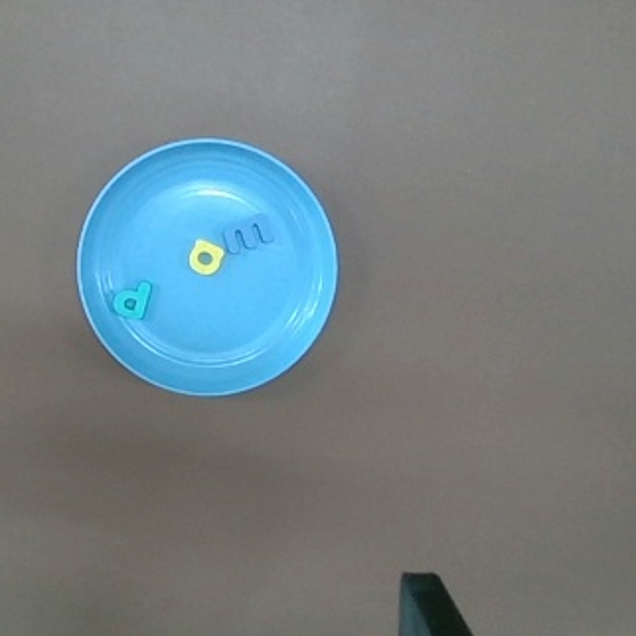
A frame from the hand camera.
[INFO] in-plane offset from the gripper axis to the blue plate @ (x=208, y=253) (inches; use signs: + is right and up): -0.1, 2.4
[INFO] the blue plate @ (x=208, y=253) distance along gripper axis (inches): 17.3
